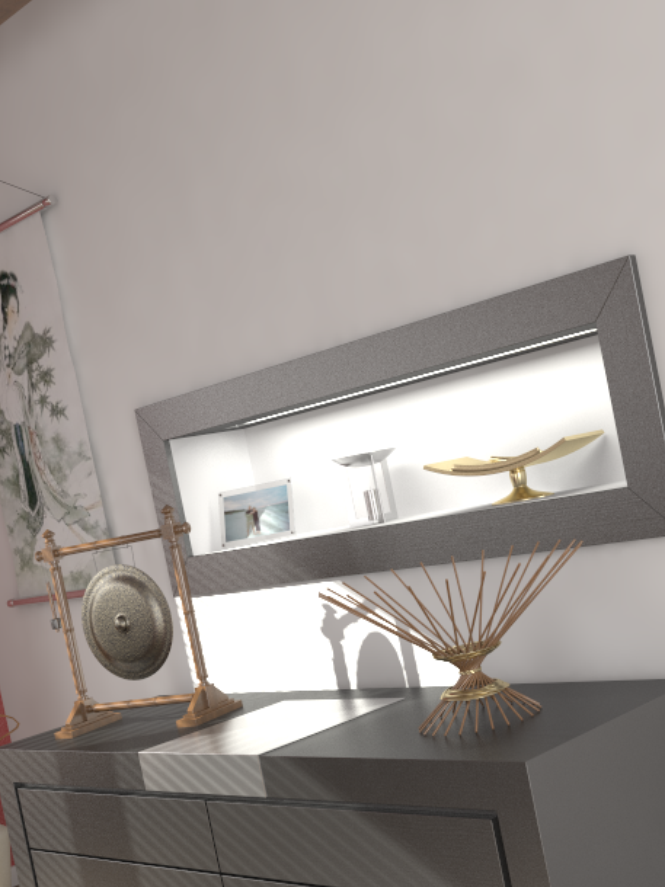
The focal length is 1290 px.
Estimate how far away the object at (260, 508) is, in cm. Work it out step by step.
Opposite edges: (222, 518), (291, 505)
Actual size ≈ 18.4 cm
Size in the image = √((291 − 222)² + (518 − 505)²) = 70 px
Depth = focal length × actual size ÷ size in the image = 1290 × 18.4 ÷ 70 = 339.1 cm
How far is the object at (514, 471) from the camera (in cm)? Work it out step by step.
Opposite edges: (424, 469), (602, 433)
Actual size ≈ 38.8 cm
Size in the image = √((602 − 424)² + (469 − 433)²) = 182 px
Depth = focal length × actual size ÷ size in the image = 1290 × 38.8 ÷ 182 = 275.0 cm
